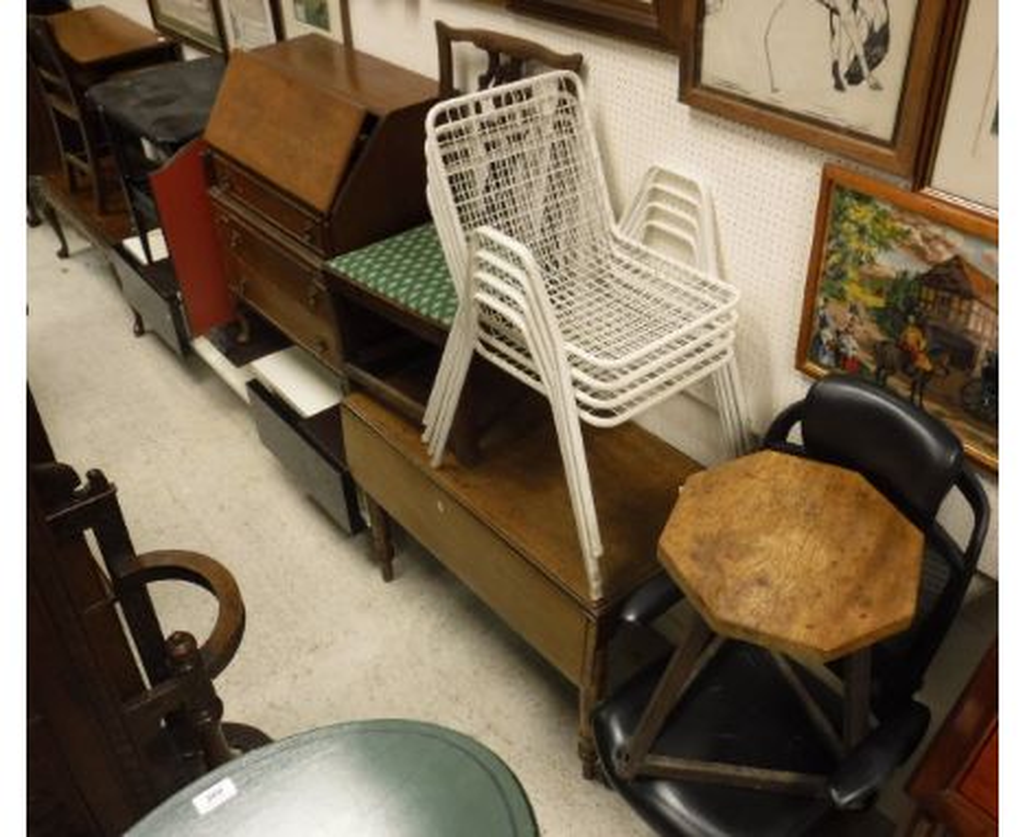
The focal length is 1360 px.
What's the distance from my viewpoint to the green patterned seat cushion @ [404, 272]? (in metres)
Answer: 3.94 m
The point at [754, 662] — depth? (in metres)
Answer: 3.52 m
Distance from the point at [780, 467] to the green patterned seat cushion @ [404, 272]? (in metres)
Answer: 1.35 m
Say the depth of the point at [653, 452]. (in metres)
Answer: 3.92 m
